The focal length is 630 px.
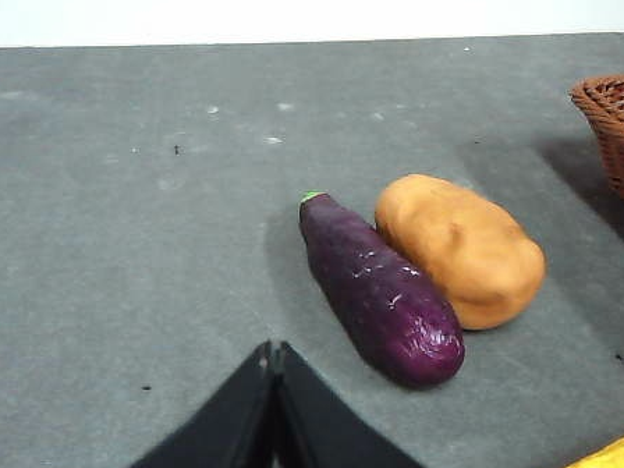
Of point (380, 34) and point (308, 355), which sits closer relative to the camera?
point (308, 355)

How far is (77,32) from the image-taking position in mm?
697

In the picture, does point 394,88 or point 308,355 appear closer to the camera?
point 308,355

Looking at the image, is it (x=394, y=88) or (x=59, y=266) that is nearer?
(x=59, y=266)

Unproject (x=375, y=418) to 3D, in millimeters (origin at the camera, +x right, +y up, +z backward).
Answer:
(27, -79, -274)

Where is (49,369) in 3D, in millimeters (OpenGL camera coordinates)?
(-122, -63, -287)

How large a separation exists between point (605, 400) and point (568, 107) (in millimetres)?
361

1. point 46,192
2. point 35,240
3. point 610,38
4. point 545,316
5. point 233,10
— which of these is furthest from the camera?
point 610,38

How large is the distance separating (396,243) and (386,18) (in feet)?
1.596

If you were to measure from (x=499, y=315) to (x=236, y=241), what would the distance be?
0.160 metres

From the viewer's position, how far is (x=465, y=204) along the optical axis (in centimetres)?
31.6

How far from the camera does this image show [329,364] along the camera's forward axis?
0.301 m

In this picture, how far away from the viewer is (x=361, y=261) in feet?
1.008

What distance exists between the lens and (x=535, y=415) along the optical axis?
279 millimetres

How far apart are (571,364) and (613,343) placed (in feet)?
0.097

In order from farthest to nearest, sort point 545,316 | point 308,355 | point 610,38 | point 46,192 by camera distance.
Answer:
point 610,38, point 46,192, point 545,316, point 308,355

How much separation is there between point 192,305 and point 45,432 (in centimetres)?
9.8

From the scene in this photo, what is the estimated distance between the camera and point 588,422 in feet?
0.910

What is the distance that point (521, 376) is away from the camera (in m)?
0.299

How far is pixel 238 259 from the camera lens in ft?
1.206

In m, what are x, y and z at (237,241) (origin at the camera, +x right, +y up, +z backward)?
(-0.046, -0.005, -0.384)

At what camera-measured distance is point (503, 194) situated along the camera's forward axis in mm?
446

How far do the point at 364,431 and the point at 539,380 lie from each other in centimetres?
22.9
